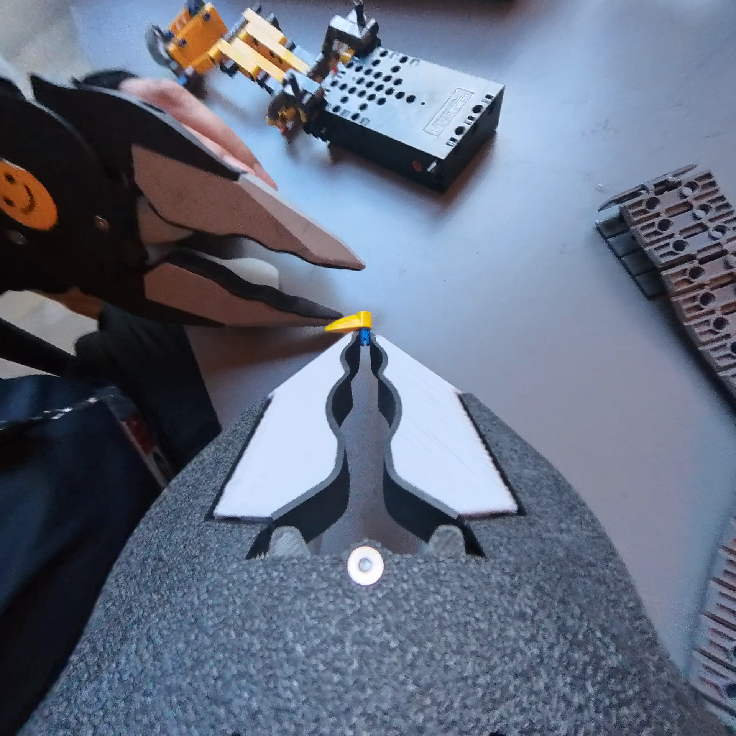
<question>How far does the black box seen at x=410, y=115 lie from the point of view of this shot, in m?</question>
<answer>0.181 metres</answer>
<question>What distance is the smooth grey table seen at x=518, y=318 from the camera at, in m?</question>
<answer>0.160 metres</answer>
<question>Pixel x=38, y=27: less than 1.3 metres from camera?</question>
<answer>no</answer>
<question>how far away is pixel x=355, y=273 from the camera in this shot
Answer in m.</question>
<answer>0.191 metres</answer>
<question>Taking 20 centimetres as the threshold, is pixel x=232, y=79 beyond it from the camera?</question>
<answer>yes</answer>
